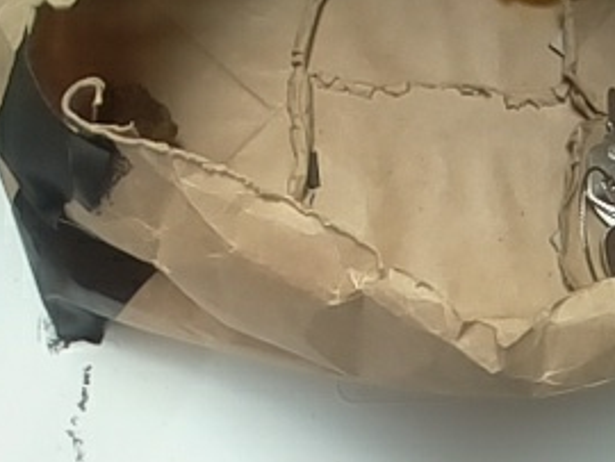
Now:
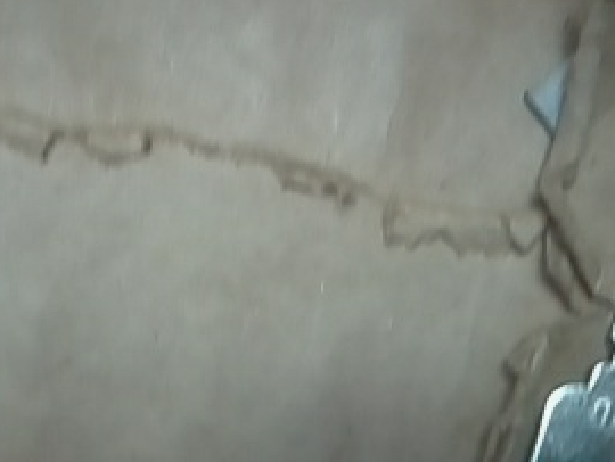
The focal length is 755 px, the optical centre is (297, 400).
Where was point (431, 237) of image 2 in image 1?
[524, 103]
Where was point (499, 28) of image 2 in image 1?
[534, 23]
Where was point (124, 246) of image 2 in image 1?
[405, 125]
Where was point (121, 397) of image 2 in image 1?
[413, 183]
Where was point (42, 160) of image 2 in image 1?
[370, 98]
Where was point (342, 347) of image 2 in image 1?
[498, 150]
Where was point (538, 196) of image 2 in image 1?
[564, 77]
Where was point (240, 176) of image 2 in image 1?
[445, 93]
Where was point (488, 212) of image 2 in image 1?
[545, 89]
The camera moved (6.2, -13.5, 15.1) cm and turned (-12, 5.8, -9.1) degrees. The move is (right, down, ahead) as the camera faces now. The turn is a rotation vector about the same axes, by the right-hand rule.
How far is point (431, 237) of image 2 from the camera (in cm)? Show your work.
Same point in image 1: (524, 103)
Lens distortion: small
With the camera's turn undone = (524, 103) rotated by (12, -5.8, 9.1) degrees = (523, -47)
Parallax in y = -47 - 237 = -284 px
Pixels from centre = -47 - 400 = -447 px
Depth = (focal length × move down - pixels from centre × move ahead) / parallax = (755 × (-13.5) - (-447) × 15.1) / (-284) = (-10192.5 - (-6749.7)) / (-284) = -3442.8 / (-284) = 12.1 cm
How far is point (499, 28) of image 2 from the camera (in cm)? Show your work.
Same point in image 1: (534, 23)
Lens distortion: too large to triangulate
Estimated depth ≈ 11.3 cm
